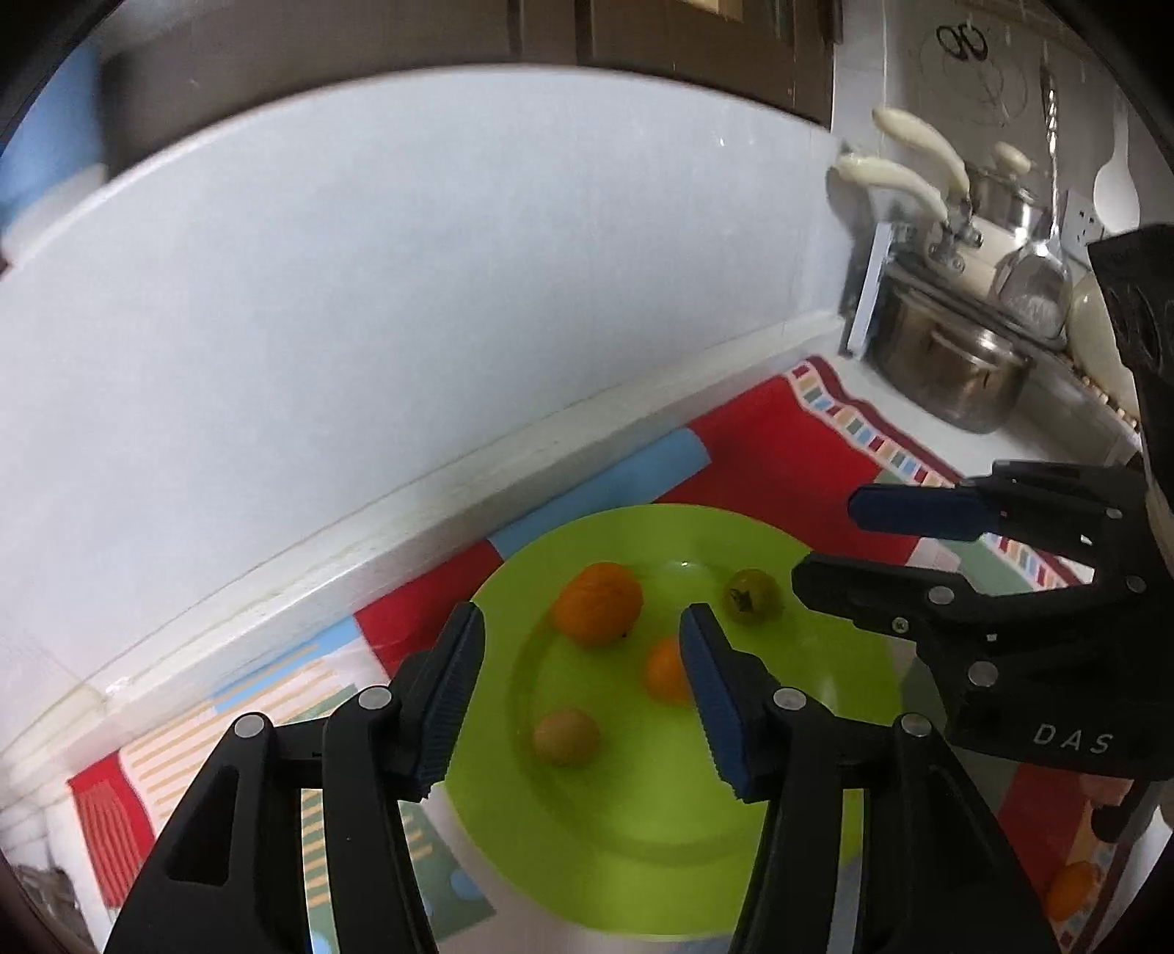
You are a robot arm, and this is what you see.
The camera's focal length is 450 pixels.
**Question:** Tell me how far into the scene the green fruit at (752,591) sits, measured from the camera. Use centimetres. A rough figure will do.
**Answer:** 20 centimeters.

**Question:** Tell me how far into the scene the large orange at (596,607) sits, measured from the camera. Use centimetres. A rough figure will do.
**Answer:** 20 centimeters.

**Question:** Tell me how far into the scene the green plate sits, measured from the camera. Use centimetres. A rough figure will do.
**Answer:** 14 centimeters.

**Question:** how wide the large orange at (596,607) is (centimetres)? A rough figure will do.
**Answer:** 4 centimeters.

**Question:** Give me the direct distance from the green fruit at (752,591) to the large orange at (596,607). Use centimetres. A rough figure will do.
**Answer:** 8 centimeters.

